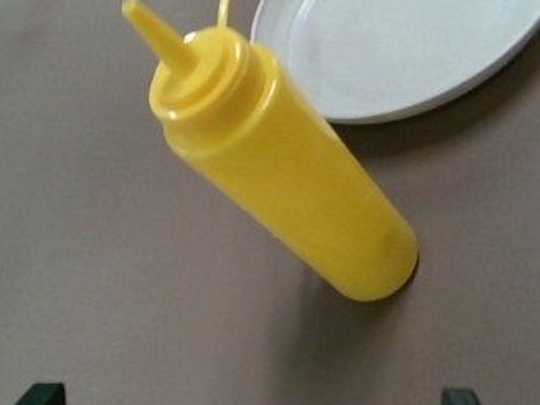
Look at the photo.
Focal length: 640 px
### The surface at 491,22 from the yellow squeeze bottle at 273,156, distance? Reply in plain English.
Straight line: 19.9 centimetres.

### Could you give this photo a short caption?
Yellow squeeze bottle beside a pale plate

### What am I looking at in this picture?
A yellow squeeze bottle with a pointed nozzle stands on a plain brownish-grey surface, next to a whitish plate that is partly out of view.

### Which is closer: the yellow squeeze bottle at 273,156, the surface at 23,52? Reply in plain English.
The yellow squeeze bottle at 273,156 sits closer.

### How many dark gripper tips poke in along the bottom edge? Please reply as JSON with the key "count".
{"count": 2}

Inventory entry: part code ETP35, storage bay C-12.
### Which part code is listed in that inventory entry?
The part code listed is ETP35.

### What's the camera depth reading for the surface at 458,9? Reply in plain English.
The surface at 458,9 sits about 36.4 centimetres away.

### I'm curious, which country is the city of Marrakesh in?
Marrakesh is in Morocco.

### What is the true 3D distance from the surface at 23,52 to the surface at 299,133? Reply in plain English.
I'd say 50.3 centimetres.

